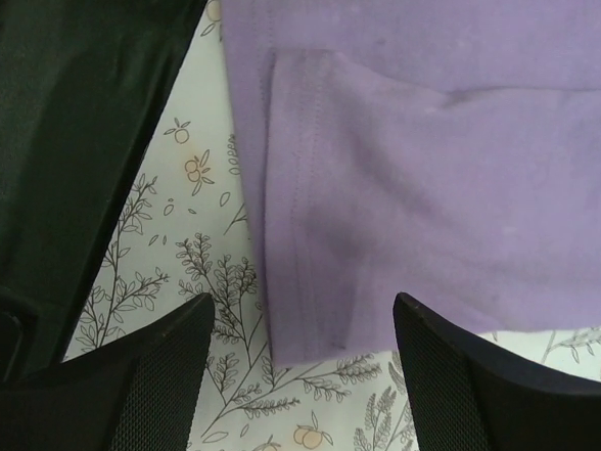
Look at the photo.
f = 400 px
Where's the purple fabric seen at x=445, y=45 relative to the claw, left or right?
Right
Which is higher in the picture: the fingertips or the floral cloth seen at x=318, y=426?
The fingertips
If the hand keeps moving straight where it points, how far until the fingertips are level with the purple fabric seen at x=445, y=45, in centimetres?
9.8 cm
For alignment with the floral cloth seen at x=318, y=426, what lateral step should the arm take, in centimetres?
0.7 cm to the right
